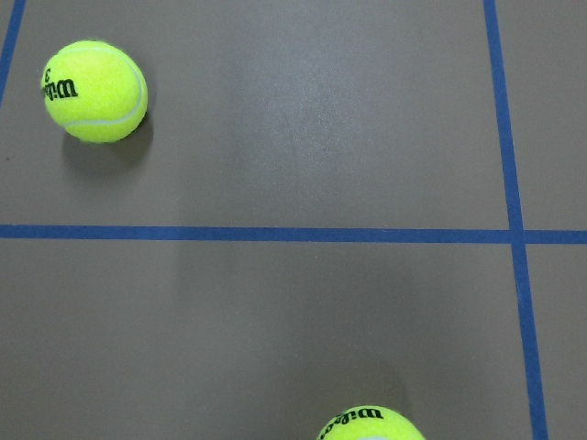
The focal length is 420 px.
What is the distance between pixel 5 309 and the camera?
0.977 feet

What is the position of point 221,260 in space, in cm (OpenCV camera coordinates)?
(-5.2, 3.0, 30.4)

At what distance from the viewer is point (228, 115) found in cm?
33.3

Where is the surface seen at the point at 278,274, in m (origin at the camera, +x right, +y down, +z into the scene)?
(-0.011, 0.040, 0.301)

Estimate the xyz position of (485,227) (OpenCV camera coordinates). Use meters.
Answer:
(0.139, 0.007, 0.307)

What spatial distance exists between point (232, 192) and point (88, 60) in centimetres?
12.8

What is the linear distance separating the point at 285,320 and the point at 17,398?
0.613 ft

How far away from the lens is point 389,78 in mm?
339

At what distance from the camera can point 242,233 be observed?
0.309 m

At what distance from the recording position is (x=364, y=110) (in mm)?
332

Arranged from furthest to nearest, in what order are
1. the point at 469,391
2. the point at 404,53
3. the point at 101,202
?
the point at 404,53 > the point at 101,202 > the point at 469,391

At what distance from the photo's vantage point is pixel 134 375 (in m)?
0.286

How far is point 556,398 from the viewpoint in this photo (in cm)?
27.8

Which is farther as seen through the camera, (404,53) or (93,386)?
(404,53)

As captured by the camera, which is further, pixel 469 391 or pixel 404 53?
pixel 404 53

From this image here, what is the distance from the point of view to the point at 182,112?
0.334 m

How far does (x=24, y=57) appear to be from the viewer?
350 millimetres

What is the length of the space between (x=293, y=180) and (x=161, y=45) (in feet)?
0.528

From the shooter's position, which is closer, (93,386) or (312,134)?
(93,386)

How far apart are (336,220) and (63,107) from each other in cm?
19.9

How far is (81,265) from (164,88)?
0.496 ft

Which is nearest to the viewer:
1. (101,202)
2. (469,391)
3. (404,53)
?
(469,391)

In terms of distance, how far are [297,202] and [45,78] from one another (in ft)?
0.618
